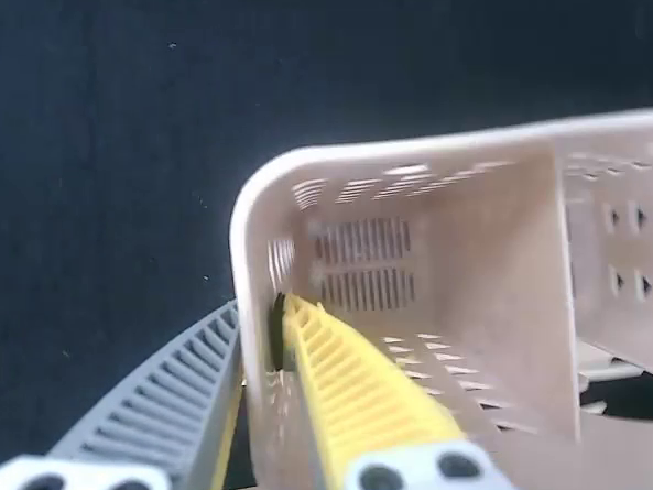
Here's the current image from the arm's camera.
### camera-to-spot at pixel (x=291, y=67) minus camera-to-spot at pixel (x=231, y=367) in centimeters? Answer in JSON.
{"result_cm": 15.0}

### So how far is the spot at pixel (x=163, y=225) from the spot at pixel (x=258, y=127) in centimeters? Answer in JSON.
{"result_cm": 7.0}

### Would the spot at pixel (x=545, y=13) be more than 13 centimetres from the camera in this shot? Answer in JSON.
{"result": true}

